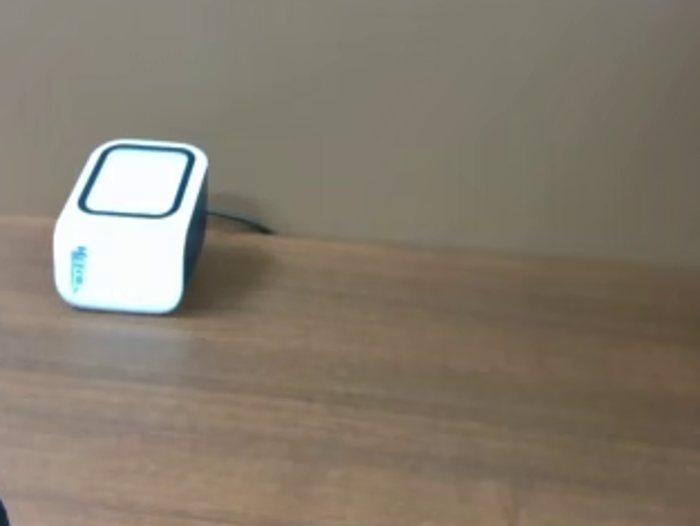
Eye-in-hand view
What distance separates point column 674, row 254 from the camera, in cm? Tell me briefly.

63.1 cm.

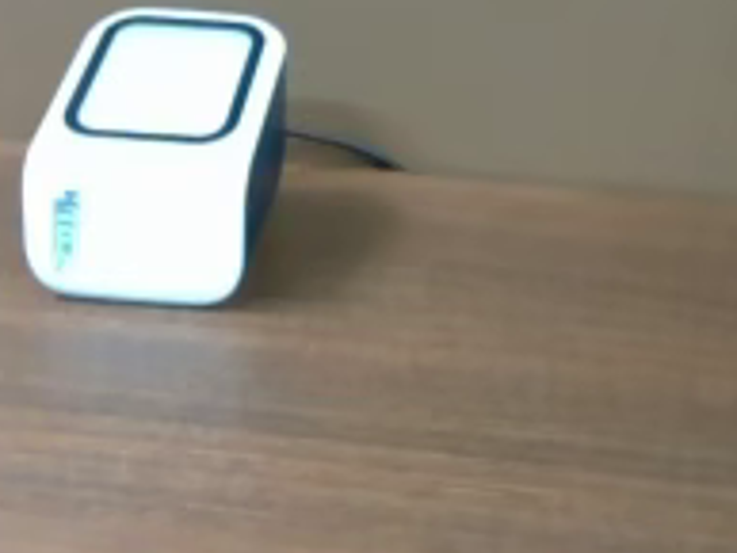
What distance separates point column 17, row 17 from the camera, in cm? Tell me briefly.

65.0 cm.

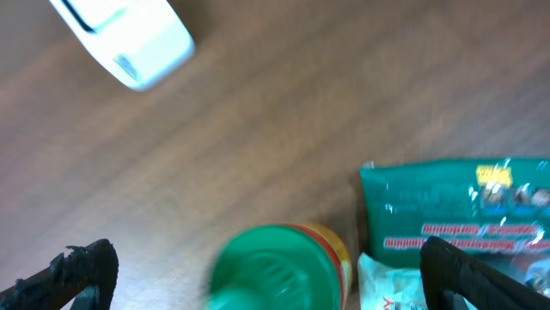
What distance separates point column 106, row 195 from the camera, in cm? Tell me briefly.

28.3 cm.

